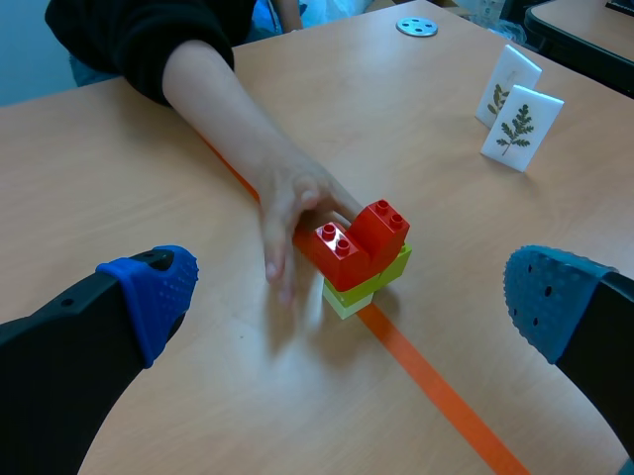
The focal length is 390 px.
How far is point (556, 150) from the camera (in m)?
0.486
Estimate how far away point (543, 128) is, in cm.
42.5
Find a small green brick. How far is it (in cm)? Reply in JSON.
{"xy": [394, 269], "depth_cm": 31.3}
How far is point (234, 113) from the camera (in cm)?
38.2
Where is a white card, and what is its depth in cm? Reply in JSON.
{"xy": [513, 69], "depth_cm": 46.1}
